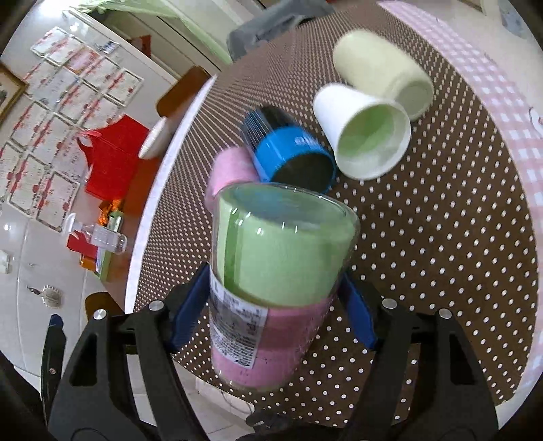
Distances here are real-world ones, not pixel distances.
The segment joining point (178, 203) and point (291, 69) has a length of 34.3 cm.
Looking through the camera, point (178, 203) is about 37.6 cm away.
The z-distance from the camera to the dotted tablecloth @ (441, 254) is 11.7 cm.
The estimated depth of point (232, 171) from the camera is 21.6 cm.
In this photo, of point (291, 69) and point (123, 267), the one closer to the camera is point (291, 69).
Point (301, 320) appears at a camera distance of 8.1 cm.
